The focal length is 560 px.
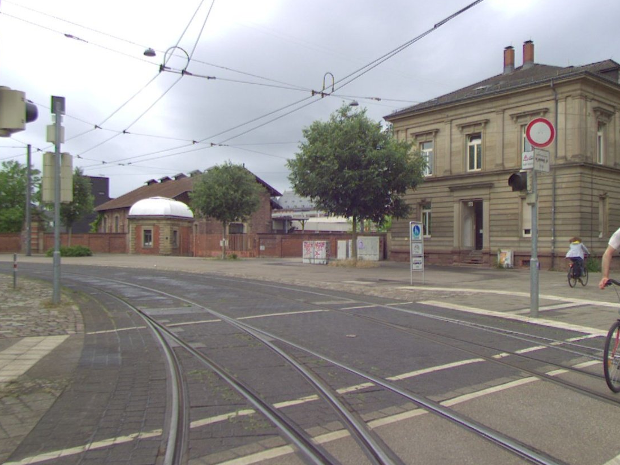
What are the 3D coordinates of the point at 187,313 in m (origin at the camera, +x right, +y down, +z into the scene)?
(-2.65, 1.68, 12.11)

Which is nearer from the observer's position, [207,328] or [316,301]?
[207,328]

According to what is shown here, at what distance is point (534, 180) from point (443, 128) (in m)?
7.21

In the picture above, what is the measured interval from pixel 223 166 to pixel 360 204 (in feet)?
42.4

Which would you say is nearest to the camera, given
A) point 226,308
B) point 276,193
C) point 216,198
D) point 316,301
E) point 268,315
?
point 268,315

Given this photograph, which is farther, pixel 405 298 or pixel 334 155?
pixel 334 155

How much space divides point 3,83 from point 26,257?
47237 millimetres

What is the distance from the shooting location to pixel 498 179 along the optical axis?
32.3 meters

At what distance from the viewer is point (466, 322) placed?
10837 millimetres

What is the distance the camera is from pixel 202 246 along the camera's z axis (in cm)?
5061

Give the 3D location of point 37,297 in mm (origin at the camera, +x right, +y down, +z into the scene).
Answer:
(-7503, 1735, 15356)

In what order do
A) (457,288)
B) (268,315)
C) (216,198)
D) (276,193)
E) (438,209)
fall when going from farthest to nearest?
(276,193) > (216,198) > (438,209) > (457,288) > (268,315)

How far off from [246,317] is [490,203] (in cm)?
2450

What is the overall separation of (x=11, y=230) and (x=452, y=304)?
5615 centimetres

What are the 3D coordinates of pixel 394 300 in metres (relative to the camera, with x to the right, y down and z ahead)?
(2.25, 1.74, 14.95)

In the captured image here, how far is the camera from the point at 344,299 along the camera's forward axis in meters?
15.3

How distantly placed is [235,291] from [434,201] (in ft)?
68.0

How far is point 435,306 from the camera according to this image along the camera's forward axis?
13.4m

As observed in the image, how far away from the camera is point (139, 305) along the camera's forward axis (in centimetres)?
1354

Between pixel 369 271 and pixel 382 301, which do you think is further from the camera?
pixel 369 271

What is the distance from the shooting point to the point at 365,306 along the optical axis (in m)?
13.4

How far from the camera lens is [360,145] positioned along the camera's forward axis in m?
32.6

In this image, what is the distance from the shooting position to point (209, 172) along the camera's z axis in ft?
133
